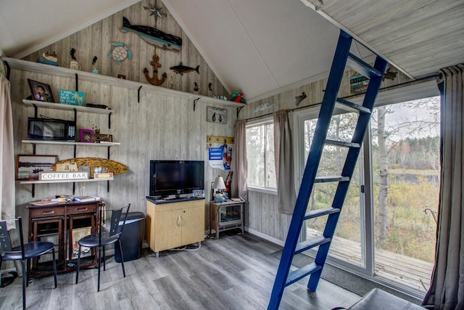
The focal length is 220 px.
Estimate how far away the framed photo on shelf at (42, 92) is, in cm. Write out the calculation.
Opposite edges: (27, 79), (54, 102)
Actual size ~ 43.4 cm
Size in the image = sqrt((54 - 27)**2 + (102 - 79)**2) = 35 px
Distance = focal length * actual size / size in the image = 220 * 43.4 / 35 = 272.8 cm
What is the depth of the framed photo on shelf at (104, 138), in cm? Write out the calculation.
Opposite edges: (95, 138), (112, 138)
Actual size ~ 25.3 cm
Size in the image = 112 - 95 = 17 px
Distance = focal length * actual size / size in the image = 220 * 25.3 / 17 = 327.4 cm
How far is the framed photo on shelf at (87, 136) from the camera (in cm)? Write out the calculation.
Opposite edges: (79, 135), (94, 135)
Actual size ~ 21.0 cm
Size in the image = 94 - 79 = 15 px
Distance = focal length * actual size / size in the image = 220 * 21.0 / 15 = 308.0 cm
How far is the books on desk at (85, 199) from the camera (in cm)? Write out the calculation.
Opposite edges: (73, 200), (100, 198)
Actual size ~ 34.6 cm
Size in the image = sqrt((100 - 73)**2 + (200 - 198)**2) = 27 px
Distance = focal length * actual size / size in the image = 220 * 34.6 / 27 = 281.9 cm
